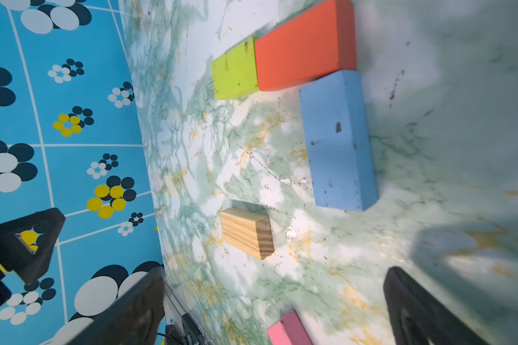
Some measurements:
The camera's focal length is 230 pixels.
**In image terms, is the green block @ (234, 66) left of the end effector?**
yep

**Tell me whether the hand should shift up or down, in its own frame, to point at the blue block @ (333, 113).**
up

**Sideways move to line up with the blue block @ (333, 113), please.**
right: 3 cm

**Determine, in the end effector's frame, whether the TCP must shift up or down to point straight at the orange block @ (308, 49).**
up

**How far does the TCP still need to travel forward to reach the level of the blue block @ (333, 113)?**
approximately 4 cm

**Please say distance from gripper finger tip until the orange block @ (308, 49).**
approximately 10 cm

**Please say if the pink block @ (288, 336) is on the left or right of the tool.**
right

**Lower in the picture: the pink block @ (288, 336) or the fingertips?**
the pink block @ (288, 336)

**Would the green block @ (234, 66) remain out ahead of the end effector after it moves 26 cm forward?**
nope

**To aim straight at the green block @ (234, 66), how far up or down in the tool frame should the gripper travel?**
up: 7 cm

